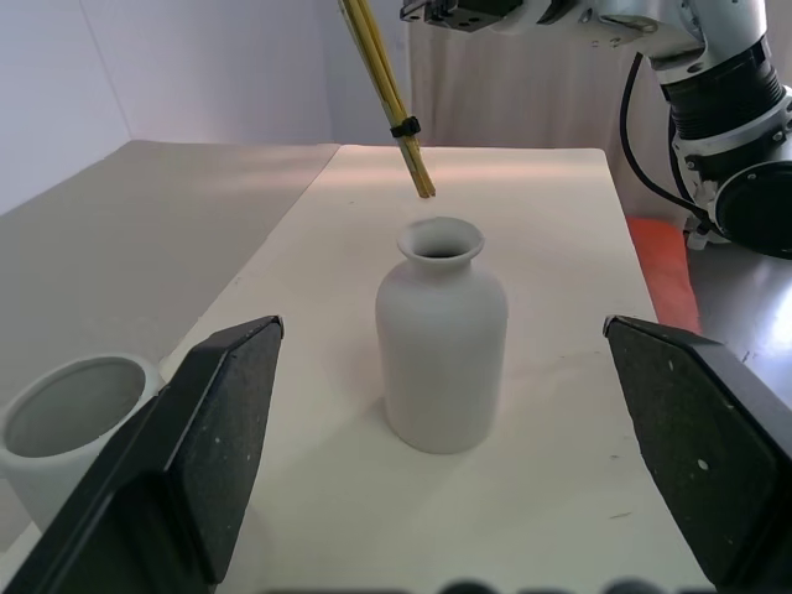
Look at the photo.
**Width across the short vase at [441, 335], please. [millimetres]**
73mm

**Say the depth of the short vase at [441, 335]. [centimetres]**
25.6cm

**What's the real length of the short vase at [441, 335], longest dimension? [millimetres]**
147mm

